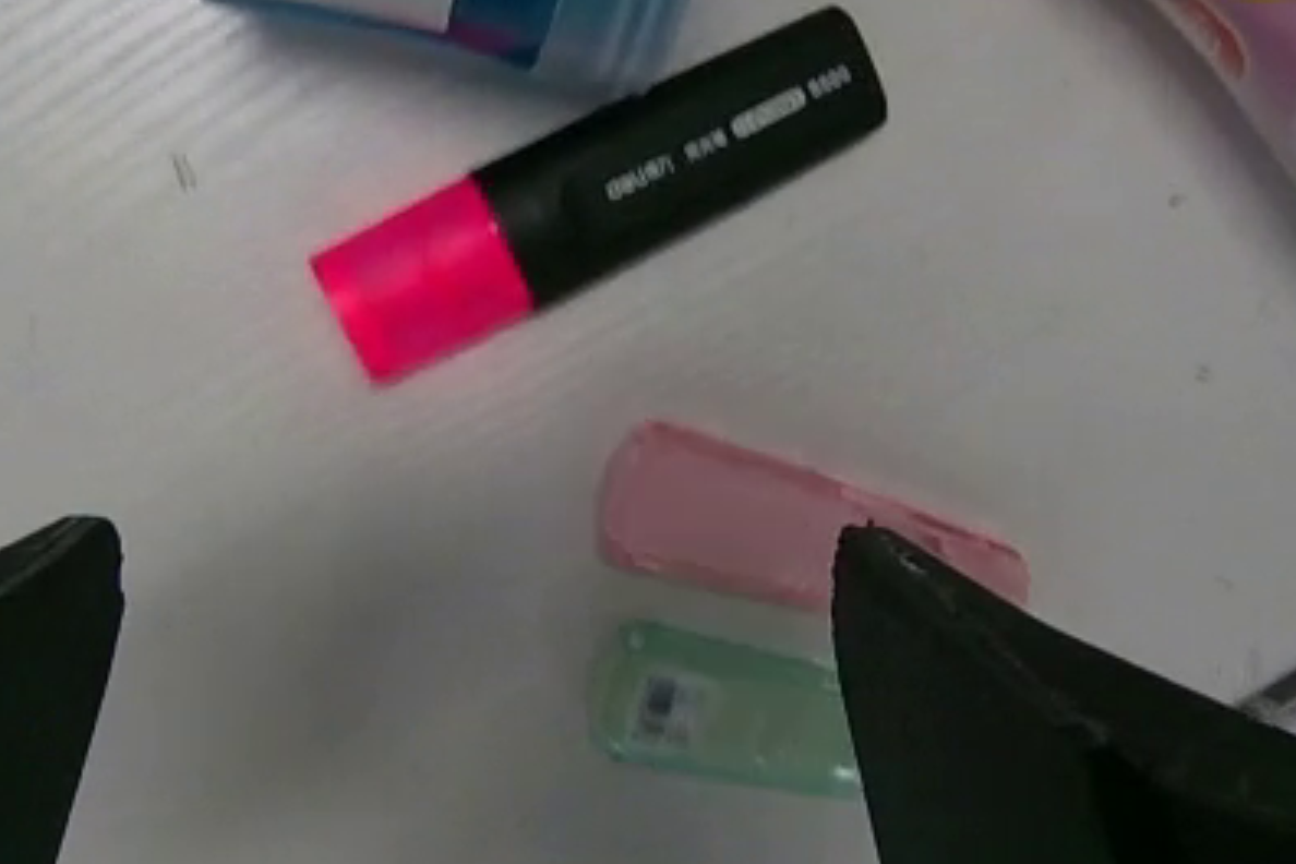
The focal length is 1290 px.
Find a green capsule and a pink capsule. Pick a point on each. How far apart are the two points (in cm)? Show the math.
Green capsule: pixel (721, 702), depth ≈ 24.2 cm
Pink capsule: pixel (803, 518), depth ≈ 23.9 cm
Offset across the image ≈ 3.8 cm
Depth offset = 24.2 − 23.9 = 0.3 cm
Straight-line distance = √(offset across the image² + depth offset²) = √(3.8² + 0.3²) = 3.8 cm
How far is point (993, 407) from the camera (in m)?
0.25
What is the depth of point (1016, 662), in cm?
9.9
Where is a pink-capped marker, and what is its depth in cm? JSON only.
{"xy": [600, 194], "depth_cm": 22.2}
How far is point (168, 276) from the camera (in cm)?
23.3
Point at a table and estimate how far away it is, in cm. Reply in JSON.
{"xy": [476, 561], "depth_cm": 24.7}
